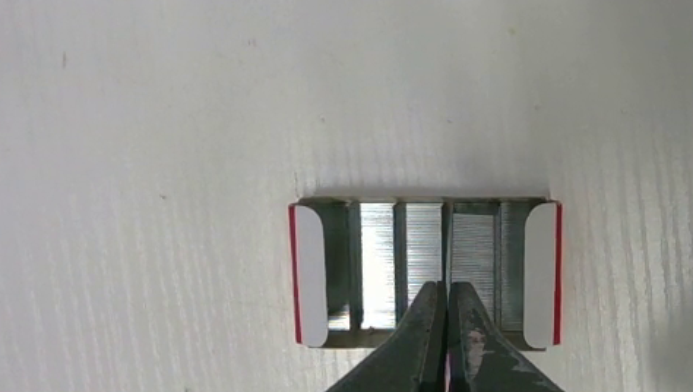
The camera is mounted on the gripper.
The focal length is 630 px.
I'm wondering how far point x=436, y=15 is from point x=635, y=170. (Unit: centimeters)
6.6 cm

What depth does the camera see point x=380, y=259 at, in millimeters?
168 mm

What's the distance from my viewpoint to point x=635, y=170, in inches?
6.2 in

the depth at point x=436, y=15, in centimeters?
16.5 cm

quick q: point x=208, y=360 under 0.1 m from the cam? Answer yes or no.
no

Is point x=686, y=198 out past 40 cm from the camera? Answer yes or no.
no

